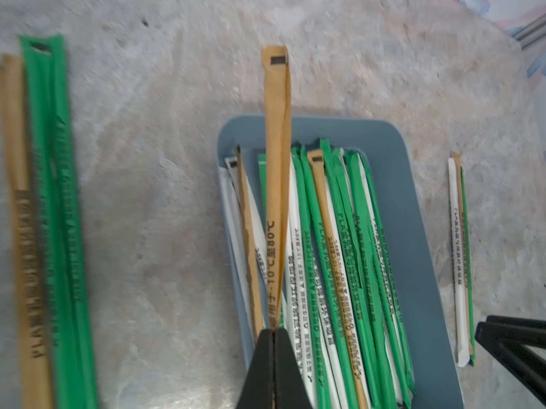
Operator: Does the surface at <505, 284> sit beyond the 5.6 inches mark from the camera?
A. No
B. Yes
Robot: B. Yes
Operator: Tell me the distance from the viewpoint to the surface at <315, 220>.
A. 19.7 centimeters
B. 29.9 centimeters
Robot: A. 19.7 centimeters
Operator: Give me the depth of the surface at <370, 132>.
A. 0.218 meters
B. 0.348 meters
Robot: A. 0.218 meters
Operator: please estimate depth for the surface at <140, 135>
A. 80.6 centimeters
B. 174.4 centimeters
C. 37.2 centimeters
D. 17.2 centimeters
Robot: D. 17.2 centimeters
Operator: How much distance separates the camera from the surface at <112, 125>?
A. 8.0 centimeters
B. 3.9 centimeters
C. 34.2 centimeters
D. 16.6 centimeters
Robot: D. 16.6 centimeters
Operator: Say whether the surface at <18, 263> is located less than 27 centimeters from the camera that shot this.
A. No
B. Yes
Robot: B. Yes
